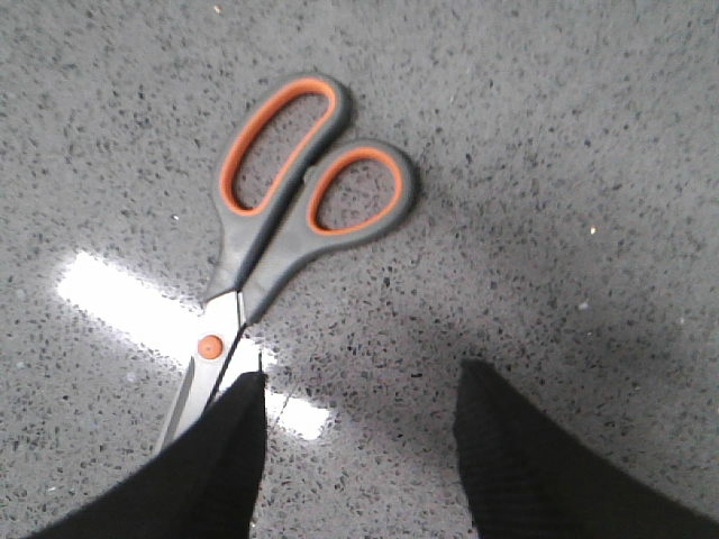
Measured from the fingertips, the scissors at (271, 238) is 120 millimetres away.
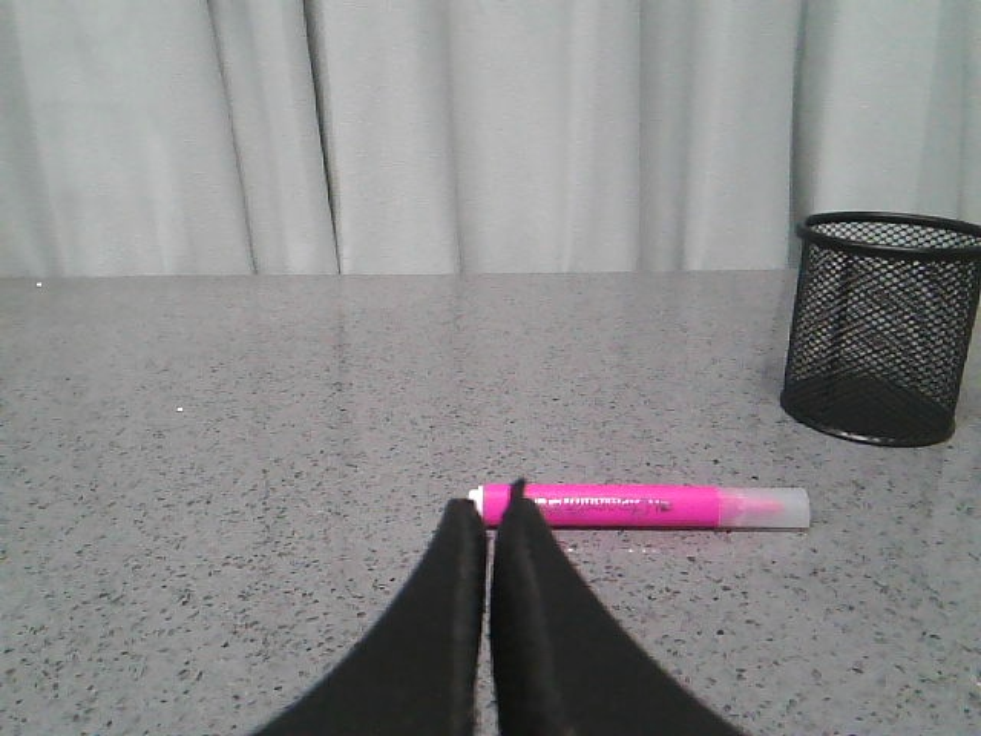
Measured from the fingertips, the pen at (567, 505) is 184 millimetres away.
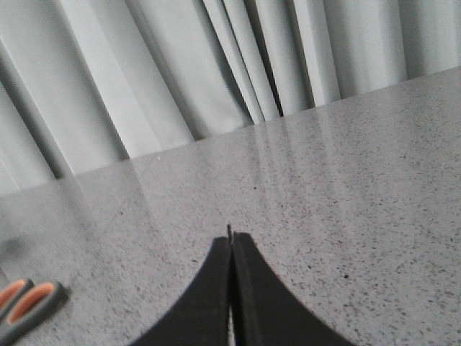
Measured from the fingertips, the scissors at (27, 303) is 274 millimetres away.
